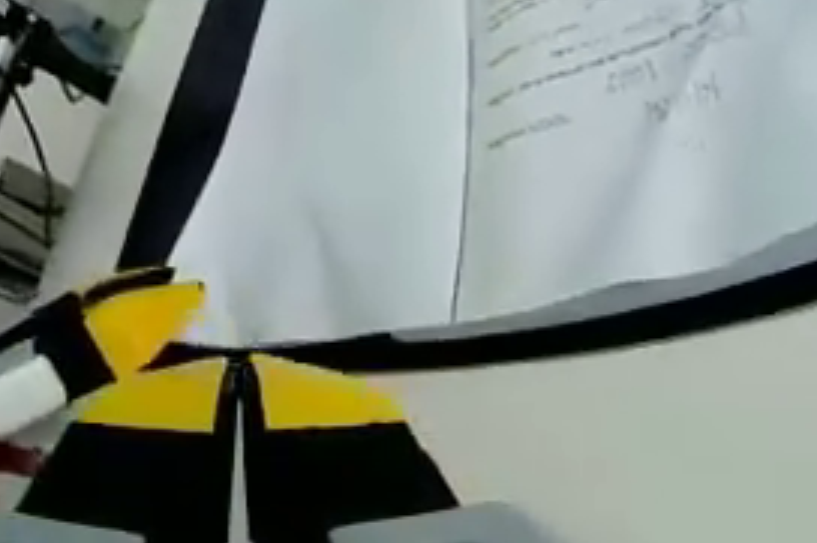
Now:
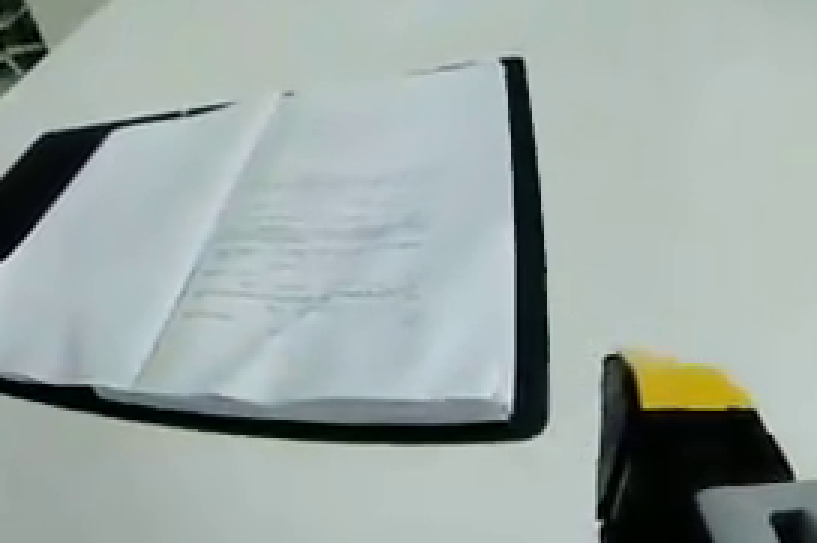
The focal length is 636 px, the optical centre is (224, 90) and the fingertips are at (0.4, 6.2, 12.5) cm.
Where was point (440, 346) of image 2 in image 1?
out of view
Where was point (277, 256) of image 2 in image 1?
out of view
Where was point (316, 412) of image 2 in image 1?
[800, 250]
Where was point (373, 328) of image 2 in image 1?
out of view
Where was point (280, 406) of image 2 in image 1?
[734, 263]
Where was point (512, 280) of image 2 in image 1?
out of view
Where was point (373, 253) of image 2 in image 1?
out of view
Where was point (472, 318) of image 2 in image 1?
out of view
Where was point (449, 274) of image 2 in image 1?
out of view
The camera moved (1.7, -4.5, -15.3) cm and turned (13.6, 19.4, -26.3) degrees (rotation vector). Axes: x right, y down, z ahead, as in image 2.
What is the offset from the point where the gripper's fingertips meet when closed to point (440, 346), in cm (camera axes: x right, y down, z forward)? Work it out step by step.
In image 1: out of view, so can't triangulate
Depth ~ 25.1 cm
Right of the camera ~ 9.4 cm
Down from the camera ~ 11.2 cm
Offset = (right, down, depth) - fingertips = (9.4, 11.2, 25.1) - (0.4, 6.2, 12.5) = (9.0, 5.0, 12.6) cm
Between the fingers? no
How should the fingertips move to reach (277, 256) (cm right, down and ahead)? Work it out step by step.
In image 1: out of view, so can't triangulate
Depth ~ 35.3 cm
Right of the camera ~ 3.0 cm
Down from the camera ~ 9.5 cm
Offset = (right, down, depth) - fingertips = (3.0, 9.5, 35.3) - (0.4, 6.2, 12.5) = (2.6, 3.3, 22.8) cm
Between the fingers? no
